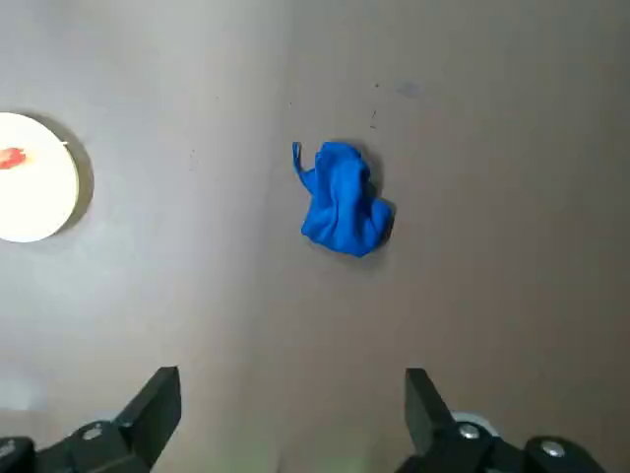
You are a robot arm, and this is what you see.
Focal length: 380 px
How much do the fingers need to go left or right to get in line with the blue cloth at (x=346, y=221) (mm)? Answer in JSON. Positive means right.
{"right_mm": 49}
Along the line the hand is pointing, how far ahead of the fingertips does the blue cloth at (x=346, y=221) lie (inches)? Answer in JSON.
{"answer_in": 14.6}
